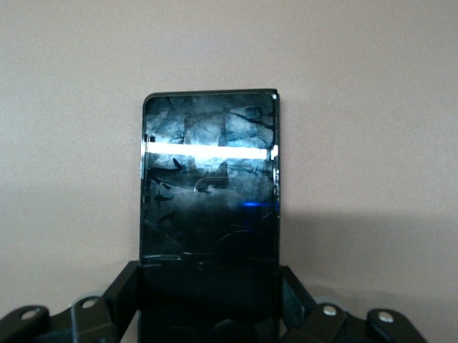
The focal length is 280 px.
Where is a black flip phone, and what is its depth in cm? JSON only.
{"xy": [210, 173], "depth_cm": 14.0}
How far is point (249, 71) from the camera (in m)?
0.155
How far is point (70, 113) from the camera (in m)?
0.163
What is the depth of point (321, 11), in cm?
15.3
